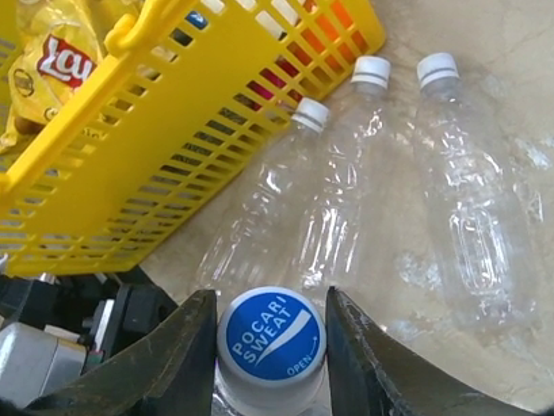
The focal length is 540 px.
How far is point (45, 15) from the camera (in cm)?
41.4
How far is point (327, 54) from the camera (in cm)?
44.6
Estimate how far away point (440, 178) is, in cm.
44.3
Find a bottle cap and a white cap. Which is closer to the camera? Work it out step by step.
Bottle cap: at (272, 329), depth ≈ 13.4 cm
White cap: at (371, 69), depth ≈ 44.2 cm
Comparison: 13.4 < 44.2
Closer: bottle cap
